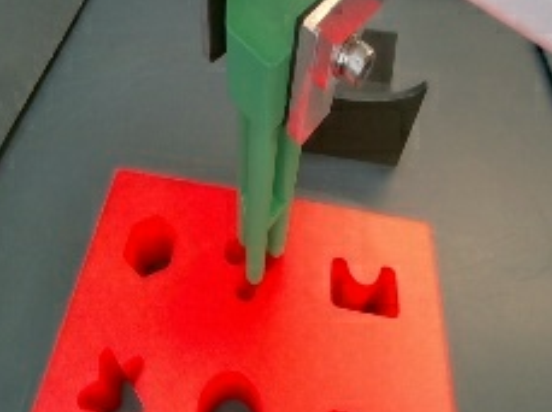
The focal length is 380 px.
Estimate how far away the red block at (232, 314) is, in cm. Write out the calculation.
True size ≈ 22.8 cm
Edge pixels: (68, 314), (439, 314)
Apparent size = 439 - 68 = 371 px
Distance = focal length × true size / apparent size = 380 × 22.8 / 371 = 23.4 cm
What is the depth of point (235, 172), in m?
0.342
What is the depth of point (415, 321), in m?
0.228
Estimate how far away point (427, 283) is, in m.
0.240
